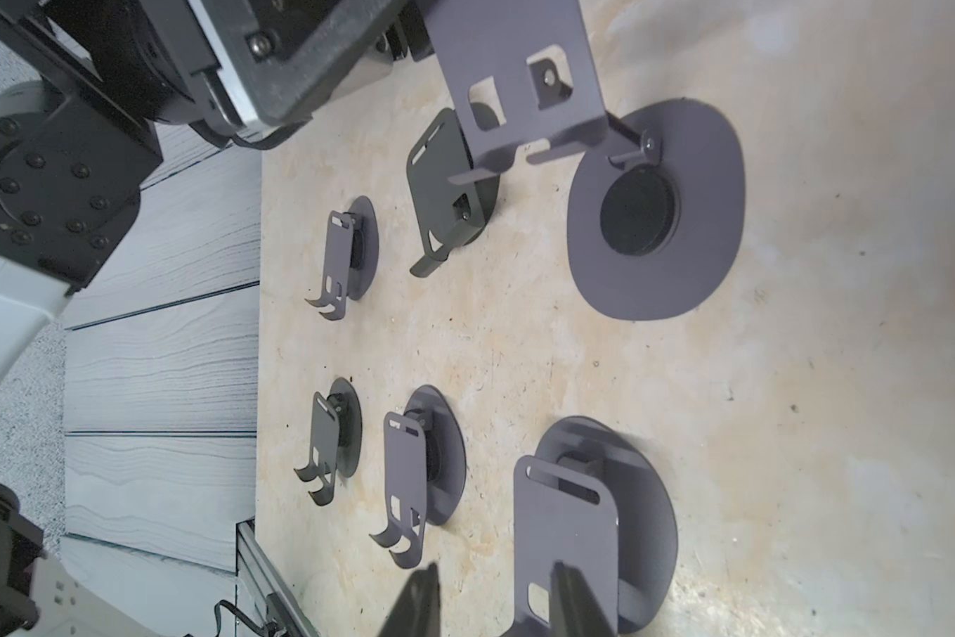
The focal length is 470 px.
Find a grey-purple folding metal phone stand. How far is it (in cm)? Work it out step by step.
Location: (593, 513)
Endpoints: (513, 535), (675, 554)
Size in the image = sqrt((675 - 513)^2 + (554 - 535)^2) = 163 px
Physical size: about 7.2 cm
Distance = focal length * physical size / size in the image = 470 * 7.2 / 163 = 20.8 cm
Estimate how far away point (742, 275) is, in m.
0.167
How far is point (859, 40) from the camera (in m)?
0.143
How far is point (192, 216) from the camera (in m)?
0.689
